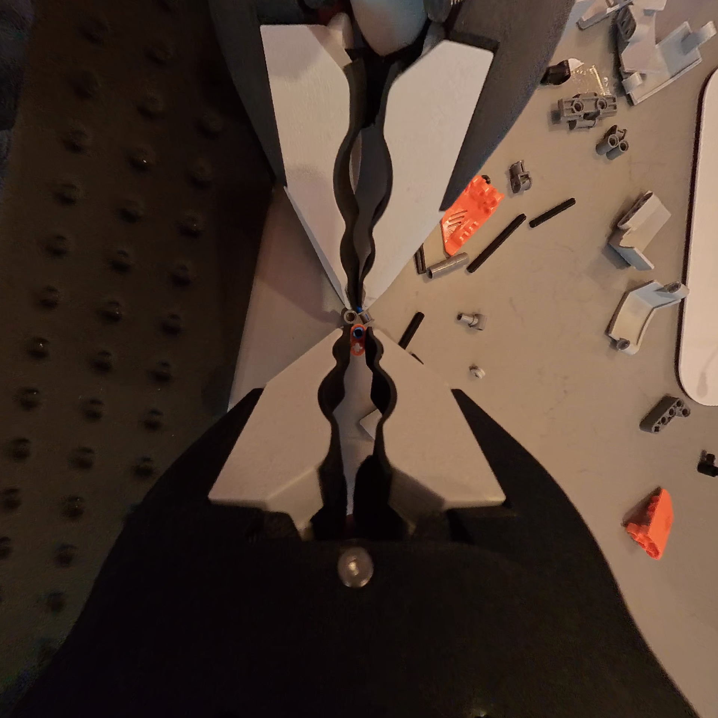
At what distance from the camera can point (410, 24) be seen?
8.8cm

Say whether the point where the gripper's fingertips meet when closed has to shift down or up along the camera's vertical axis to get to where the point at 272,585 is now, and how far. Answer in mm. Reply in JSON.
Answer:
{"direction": "down", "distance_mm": 50}

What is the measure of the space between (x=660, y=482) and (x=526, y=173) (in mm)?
228

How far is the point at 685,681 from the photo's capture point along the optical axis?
22.8cm

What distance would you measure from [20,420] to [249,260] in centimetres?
11.6

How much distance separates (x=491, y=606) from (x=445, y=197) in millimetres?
110

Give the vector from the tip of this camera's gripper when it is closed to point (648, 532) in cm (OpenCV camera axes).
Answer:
(18.5, 12.6, 4.1)

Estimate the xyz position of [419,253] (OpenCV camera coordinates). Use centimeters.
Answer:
(3.4, -5.9, 16.9)

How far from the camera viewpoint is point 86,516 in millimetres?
132

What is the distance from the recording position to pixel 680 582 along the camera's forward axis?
22.1 centimetres

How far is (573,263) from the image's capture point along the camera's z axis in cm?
18.9

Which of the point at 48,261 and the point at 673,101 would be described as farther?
the point at 673,101

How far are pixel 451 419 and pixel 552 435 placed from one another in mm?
153

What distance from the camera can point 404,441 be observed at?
76 millimetres

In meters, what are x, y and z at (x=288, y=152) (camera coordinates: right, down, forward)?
(-0.024, -0.070, 0.103)

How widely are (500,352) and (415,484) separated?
14.3 cm

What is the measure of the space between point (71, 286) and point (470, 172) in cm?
16.1

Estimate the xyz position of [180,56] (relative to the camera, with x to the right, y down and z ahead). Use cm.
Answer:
(-7.5, -12.7, 12.7)

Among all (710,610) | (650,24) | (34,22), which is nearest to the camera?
(34,22)

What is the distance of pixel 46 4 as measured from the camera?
11.7 cm

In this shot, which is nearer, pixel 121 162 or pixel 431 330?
pixel 121 162

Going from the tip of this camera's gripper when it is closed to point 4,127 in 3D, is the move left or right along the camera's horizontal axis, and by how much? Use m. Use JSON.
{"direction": "left", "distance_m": 0.152}

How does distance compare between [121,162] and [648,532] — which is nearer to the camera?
[121,162]

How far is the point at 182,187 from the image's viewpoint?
0.130 meters

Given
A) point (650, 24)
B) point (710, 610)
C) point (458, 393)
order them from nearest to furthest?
point (458, 393)
point (650, 24)
point (710, 610)

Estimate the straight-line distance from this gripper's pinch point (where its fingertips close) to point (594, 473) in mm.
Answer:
189

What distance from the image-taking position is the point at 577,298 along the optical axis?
0.191 m
